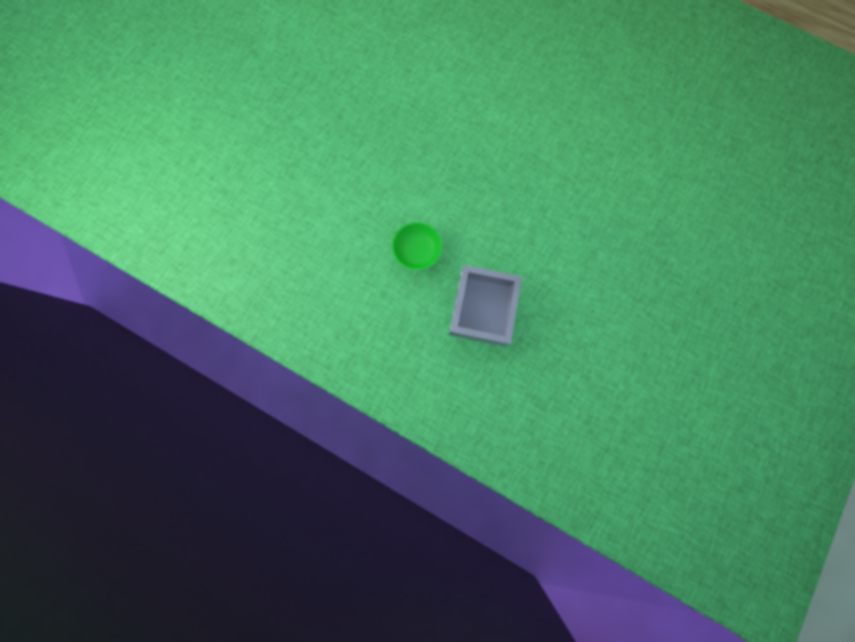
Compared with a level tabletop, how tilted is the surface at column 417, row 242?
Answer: 2°.
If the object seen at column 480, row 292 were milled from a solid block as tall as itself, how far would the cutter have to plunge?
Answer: 2.9 centimetres.
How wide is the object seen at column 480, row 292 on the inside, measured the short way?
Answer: 6.8 centimetres.
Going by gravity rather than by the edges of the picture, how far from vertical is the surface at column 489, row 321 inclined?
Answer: 90°.
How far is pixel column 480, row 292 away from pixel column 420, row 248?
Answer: 11.5 centimetres.
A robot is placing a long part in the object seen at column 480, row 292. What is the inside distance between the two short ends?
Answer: 8.1 centimetres.
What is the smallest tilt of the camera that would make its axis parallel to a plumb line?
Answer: 10°.
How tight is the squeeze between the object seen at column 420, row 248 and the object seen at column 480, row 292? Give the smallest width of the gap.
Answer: 3.8 centimetres.
